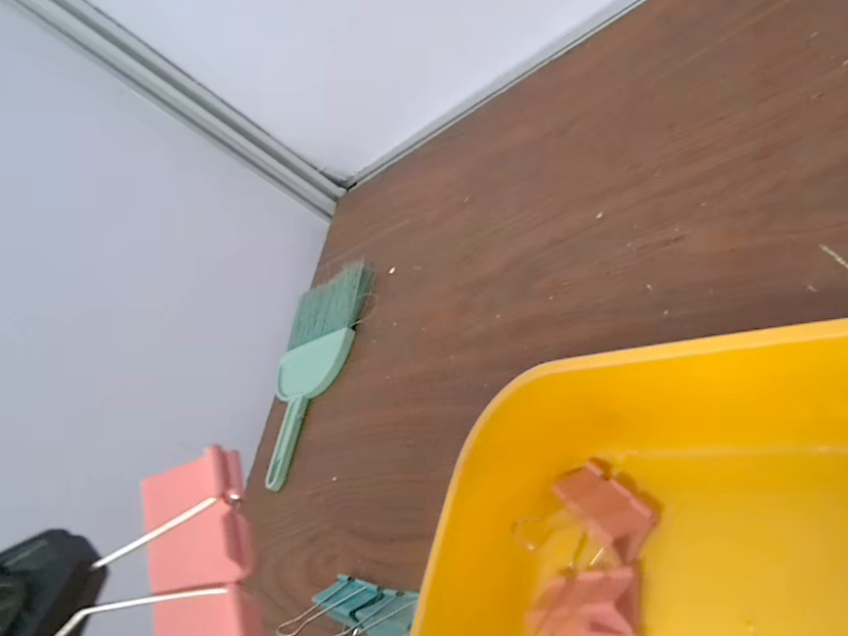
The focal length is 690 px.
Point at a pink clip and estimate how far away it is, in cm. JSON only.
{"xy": [617, 516], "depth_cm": 31.6}
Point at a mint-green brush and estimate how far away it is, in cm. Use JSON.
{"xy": [330, 308], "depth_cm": 64.8}
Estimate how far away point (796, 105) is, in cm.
35.6
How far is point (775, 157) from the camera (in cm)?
35.2
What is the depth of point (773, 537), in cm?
27.1
